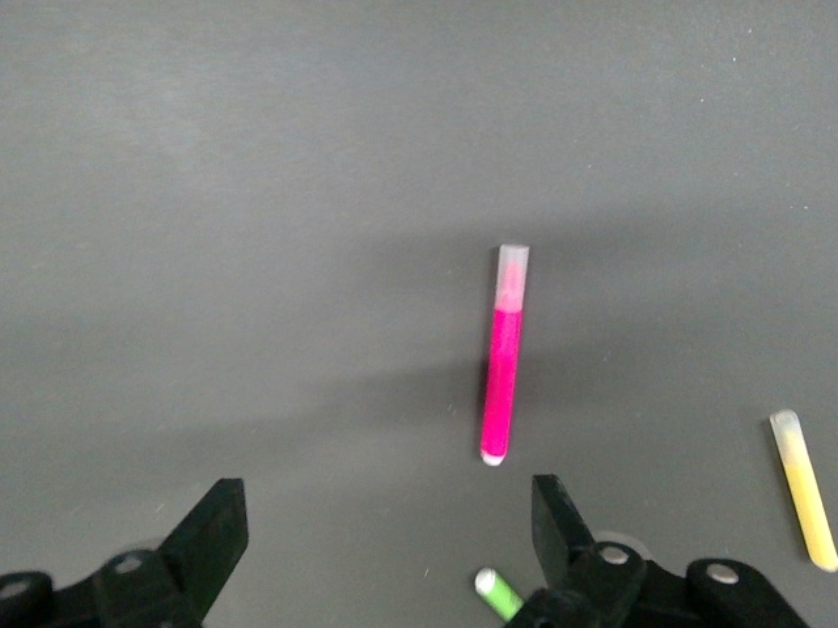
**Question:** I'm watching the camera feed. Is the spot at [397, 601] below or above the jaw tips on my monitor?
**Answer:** Below.

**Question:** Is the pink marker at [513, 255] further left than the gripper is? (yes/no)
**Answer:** No.

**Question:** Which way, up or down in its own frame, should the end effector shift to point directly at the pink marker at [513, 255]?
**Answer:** Up.

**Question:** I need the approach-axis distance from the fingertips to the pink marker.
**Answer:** 4.8 inches.

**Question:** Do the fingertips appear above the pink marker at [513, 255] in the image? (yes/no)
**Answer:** No.

